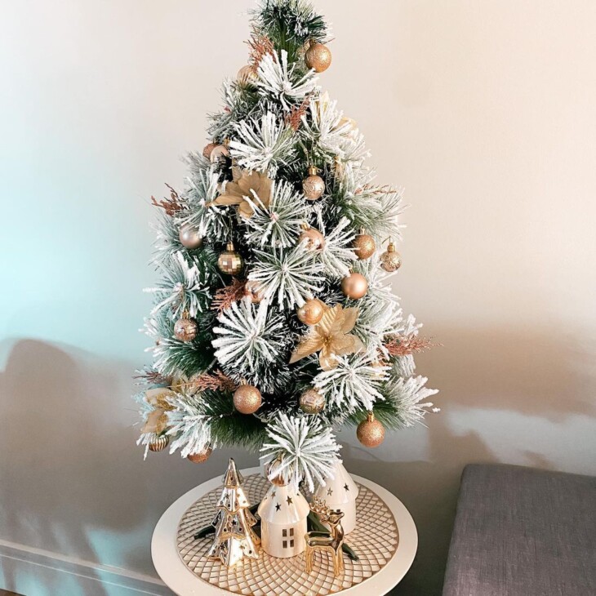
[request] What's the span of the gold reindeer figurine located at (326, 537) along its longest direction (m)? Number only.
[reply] 0.12
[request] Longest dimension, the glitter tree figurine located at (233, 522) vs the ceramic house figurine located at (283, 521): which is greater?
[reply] glitter tree figurine
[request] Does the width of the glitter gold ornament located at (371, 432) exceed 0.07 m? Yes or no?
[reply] No
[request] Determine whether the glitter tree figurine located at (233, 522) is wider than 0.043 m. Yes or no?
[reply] Yes
